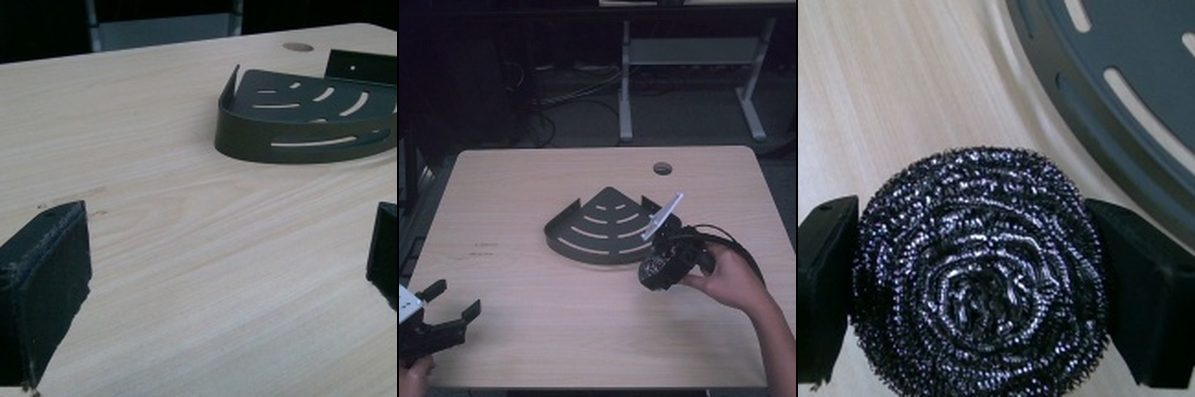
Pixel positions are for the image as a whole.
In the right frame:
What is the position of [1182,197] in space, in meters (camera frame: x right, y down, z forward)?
(0.066, 0.000, 0.156)

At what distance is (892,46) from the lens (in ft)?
0.628

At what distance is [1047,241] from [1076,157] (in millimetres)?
124

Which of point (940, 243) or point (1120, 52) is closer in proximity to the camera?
point (940, 243)

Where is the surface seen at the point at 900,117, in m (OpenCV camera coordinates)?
(-0.046, -0.039, 0.187)

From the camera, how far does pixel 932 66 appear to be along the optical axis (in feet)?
0.628

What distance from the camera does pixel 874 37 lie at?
0.191 meters

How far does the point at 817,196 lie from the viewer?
0.178 metres

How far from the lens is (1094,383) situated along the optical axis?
17.6cm

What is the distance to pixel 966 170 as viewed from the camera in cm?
7.5

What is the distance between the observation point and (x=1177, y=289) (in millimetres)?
68

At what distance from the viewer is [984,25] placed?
19.7 centimetres

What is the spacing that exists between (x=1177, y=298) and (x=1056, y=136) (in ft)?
0.428

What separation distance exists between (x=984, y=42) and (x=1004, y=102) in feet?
0.104

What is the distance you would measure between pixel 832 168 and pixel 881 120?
3.3cm

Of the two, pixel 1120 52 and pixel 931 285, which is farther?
pixel 1120 52

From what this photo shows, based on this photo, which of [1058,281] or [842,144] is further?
[842,144]

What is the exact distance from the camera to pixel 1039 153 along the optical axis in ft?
0.619

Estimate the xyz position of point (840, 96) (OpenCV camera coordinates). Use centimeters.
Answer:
(-7.6, -5.0, 18.6)

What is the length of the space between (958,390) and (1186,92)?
0.175m

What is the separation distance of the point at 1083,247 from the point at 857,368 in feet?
0.447
